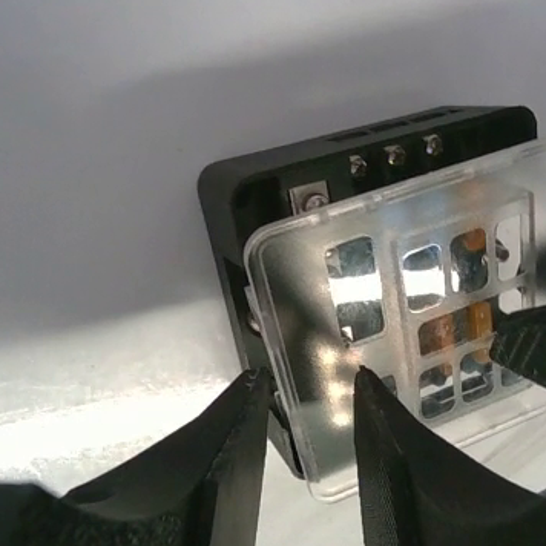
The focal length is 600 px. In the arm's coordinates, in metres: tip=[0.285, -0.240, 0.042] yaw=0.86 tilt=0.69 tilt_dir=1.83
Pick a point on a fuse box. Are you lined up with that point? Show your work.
Fuse box: at (267, 197)
Spot straight below the gripper: (284, 375)
Offset right in the picture ~ -0.002 m
Offset up in the picture ~ 0.043 m
Picture right, in the arm's axes = (cos(yaw), sin(yaw)) = (cos(0.86), sin(0.86)) = (0.652, 0.758)
Picture up, in the arm's axes = (-sin(yaw), cos(yaw)) = (-0.758, 0.652)
Move = offset right * picture right + offset up * picture up = -0.002 * (0.652, 0.758) + 0.043 * (-0.758, 0.652) = (-0.034, 0.027) m
Goal = tip + move = (0.285, -0.240) + (-0.034, 0.027) = (0.251, -0.213) m
Distance to move = sqrt((-0.034)**2 + 0.027**2) = 0.043 m
Lined up (within 0.02 m)? 0.043 >= 0.02, so no
